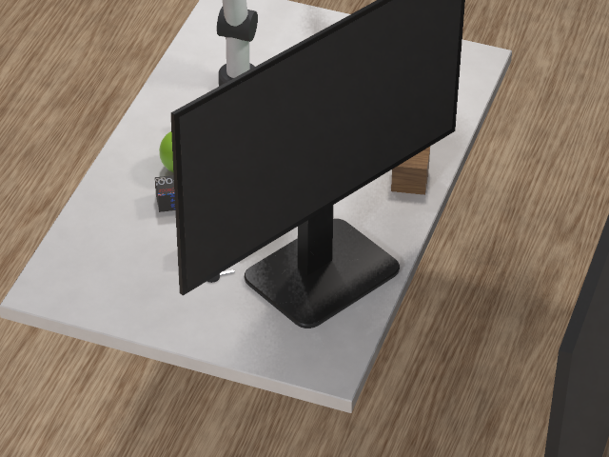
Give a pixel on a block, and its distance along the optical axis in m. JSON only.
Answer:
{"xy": [412, 174], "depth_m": 3.482}

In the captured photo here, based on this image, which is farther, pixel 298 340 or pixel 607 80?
pixel 607 80

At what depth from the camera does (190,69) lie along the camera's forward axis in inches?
147.69

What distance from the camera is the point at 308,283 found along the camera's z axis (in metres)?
3.338

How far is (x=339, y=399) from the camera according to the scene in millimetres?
3171

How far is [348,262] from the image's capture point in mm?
3374

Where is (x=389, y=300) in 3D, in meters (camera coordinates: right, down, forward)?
(0.139, 0.117, 3.324)

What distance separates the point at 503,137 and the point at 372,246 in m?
1.231

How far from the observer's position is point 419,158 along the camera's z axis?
348.8cm

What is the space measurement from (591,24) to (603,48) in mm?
93

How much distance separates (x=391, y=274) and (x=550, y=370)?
80.7 centimetres

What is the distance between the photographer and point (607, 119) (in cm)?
461.2

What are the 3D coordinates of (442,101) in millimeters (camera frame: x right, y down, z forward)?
(224, -207, 3328)

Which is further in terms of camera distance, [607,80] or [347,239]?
[607,80]

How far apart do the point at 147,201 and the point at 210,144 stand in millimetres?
548

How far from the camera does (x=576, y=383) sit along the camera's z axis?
3070 mm

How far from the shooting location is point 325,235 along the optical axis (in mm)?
3324

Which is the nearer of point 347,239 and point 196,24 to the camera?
point 347,239
